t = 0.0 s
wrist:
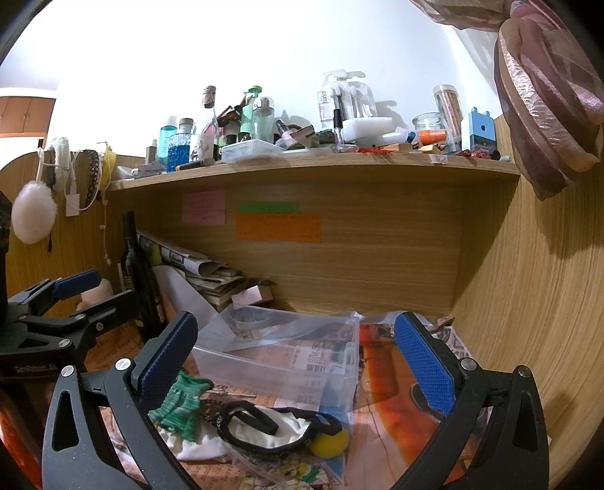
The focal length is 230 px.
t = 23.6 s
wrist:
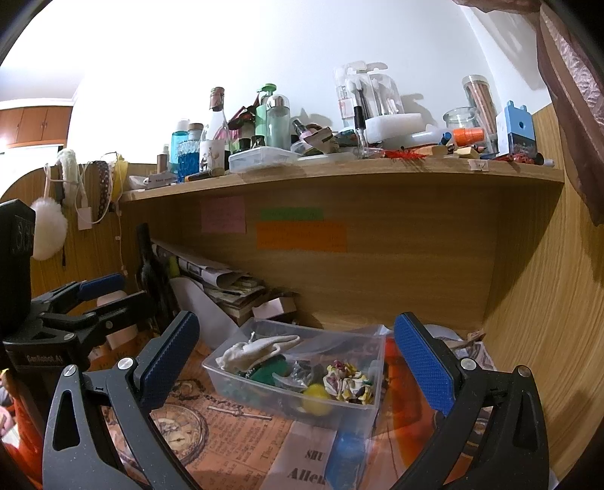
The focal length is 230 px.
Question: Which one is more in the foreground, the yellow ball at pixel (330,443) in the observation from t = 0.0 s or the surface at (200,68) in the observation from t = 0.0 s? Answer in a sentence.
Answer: It's the yellow ball at pixel (330,443) in the observation from t = 0.0 s.

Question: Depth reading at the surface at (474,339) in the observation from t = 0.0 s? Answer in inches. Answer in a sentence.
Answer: The camera is 11.8 inches from the surface at (474,339) in the observation from t = 0.0 s.

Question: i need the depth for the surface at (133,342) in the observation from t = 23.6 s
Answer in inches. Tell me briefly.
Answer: Around 15.3 inches.

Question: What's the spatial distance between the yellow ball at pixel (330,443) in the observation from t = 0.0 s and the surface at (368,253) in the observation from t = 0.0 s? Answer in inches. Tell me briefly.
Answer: 14.7 inches

